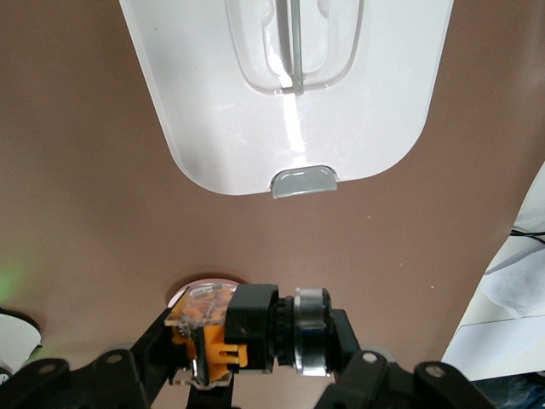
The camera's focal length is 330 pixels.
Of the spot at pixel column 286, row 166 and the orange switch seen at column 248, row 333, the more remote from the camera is the spot at pixel column 286, row 166.
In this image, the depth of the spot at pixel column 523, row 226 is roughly sixty-four centimetres.
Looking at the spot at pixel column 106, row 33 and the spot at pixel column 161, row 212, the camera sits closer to the spot at pixel column 106, row 33.
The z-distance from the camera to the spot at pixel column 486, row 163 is fifty-three centimetres.
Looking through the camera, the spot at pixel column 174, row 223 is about fifty-four centimetres away.
